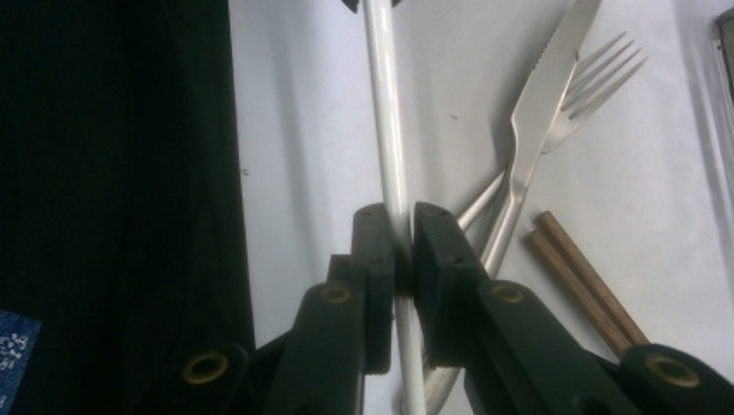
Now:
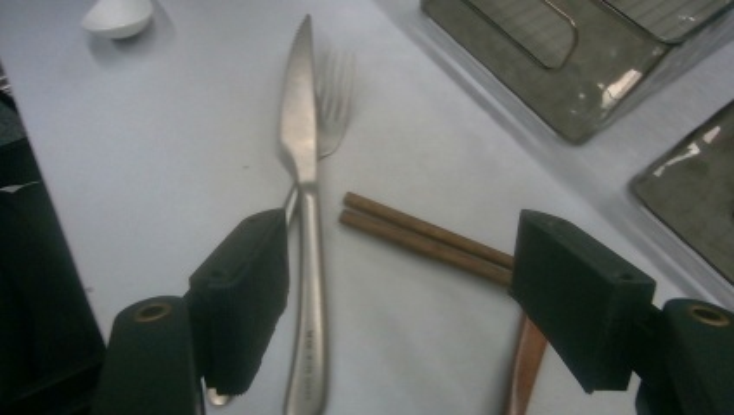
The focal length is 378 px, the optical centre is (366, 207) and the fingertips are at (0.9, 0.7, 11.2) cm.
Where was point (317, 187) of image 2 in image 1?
[526, 191]
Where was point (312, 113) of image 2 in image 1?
[557, 102]
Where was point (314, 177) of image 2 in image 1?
[528, 179]
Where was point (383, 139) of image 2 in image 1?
[602, 165]
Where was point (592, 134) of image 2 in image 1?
out of view
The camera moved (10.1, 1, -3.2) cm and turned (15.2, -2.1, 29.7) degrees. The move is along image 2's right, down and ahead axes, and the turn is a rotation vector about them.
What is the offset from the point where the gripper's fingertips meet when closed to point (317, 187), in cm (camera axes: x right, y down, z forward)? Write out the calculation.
In image 1: (526, 191)
Lens distortion: small
With the camera's turn undone = (526, 191) rotated by (-15.2, 2.1, -29.7) degrees = (537, 206)
Disparity in x = 537 − 317 = 220 px
Pixels from centre = 537 − 366 = 171 px
Depth = (focal length × move right − pixels from centre × move ahead) / disparity = (378 × 10.1 − 171 × (-3.2)) / 220 = (3817.8 − (-547.2)) / 220 = 4365 / 220 = 19.8 cm
Right of the camera = (x − centre x) × depth / focal length = (317 − 366) × 19.8 / 378 = -2.6 cm
Down from the camera = (y − centre y) × depth / focal length = (187 − 207) × 19.8 / 378 = -1.0 cm
From the fingertips = (right, down, depth) − fingertips = (-2.6, -1.0, 19.8) − (0.9, 0.7, 11.2) = (-3.5, -1.7, 8.6) cm
If I closed now, would that point be between the fingertips? no
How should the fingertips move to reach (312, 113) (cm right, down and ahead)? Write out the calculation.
In image 1: (557, 102)
Lens distortion: small
With the camera's turn undone = (557, 102) rotated by (-15.2, 2.1, -29.7) degrees = (512, 121)
Disparity in x = 512 − 312 = 200 px
Pixels from centre = 512 − 366 = 146 px
Depth = (focal length × move right − pixels from centre × move ahead) / disparity = (378 × 10.1 − 146 × (-3.2)) / 200 = (3817.8 − (-467.2)) / 200 = 4285 / 200 = 21.4 cm
Right of the camera = (x − centre x) × depth / focal length = (312 − 366) × 21.4 / 378 = -3.1 cm
Down from the camera = (y − centre y) × depth / focal length = (113 − 207) × 21.4 / 378 = -5.3 cm
From the fingertips = (right, down, depth) − fingertips = (-3.1, -5.3, 21.4) − (0.9, 0.7, 11.2) = (-4.0, -6.0, 10.2) cm
If I closed now, would that point be between the fingertips? no
